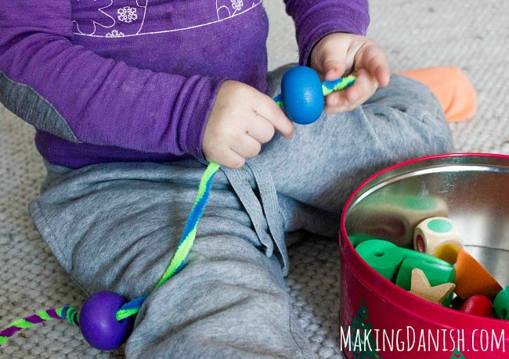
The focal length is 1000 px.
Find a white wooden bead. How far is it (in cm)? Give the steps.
Location: (438, 238)
Edge pixels: (416, 227), (459, 249)
Size in pixels = sqrt((459 - 416)^2 + (249 - 227)^2) = 48 px
True size: about 3.3 cm
Distance from the camera = focal length * true size / size in pixels = 1000 * 3.3 / 48 = 68.8 cm
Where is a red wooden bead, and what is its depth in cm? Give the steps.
Location: (478, 306)
Edge pixels: (461, 306), (492, 307)
Size in pixels = sqrt((492 - 461)^2 + (307 - 306)^2) = 31 px
True size: about 1.9 cm
Distance from the camera = focal length * true size / size in pixels = 1000 * 1.9 / 31 = 61.3 cm
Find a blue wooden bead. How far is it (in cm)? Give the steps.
Location: (302, 95)
Edge pixels: (297, 66), (307, 123)
Size in pixels = sqrt((307 - 297)^2 + (123 - 66)^2) = 58 px
True size: about 3.4 cm
Distance from the camera = focal length * true size / size in pixels = 1000 * 3.4 / 58 = 58.6 cm
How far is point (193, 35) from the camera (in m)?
0.69
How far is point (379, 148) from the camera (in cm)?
72.1
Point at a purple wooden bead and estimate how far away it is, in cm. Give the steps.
Location: (104, 321)
Edge pixels: (98, 292), (111, 350)
Size in pixels = sqrt((111 - 98)^2 + (350 - 292)^2) = 59 px
True size: about 3.6 cm
Distance from the camera = focal length * true size / size in pixels = 1000 * 3.6 / 59 = 61.0 cm
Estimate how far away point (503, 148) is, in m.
0.85
